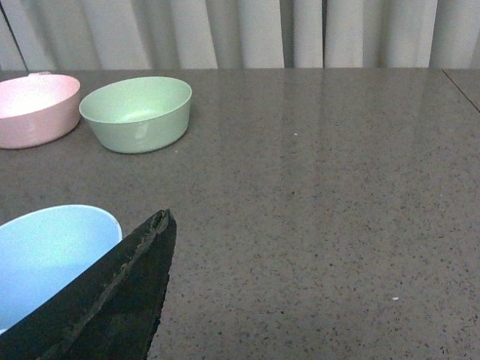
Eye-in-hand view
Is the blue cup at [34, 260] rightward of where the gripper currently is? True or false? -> false
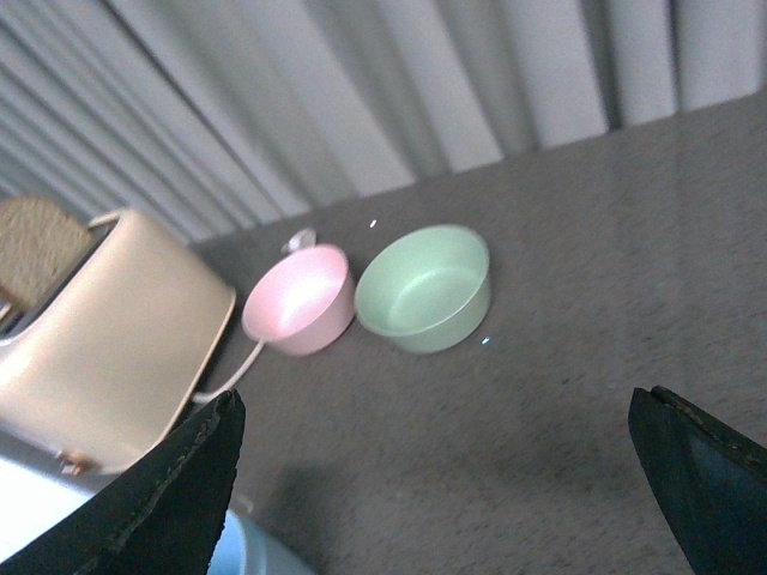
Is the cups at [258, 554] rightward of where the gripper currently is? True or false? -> false
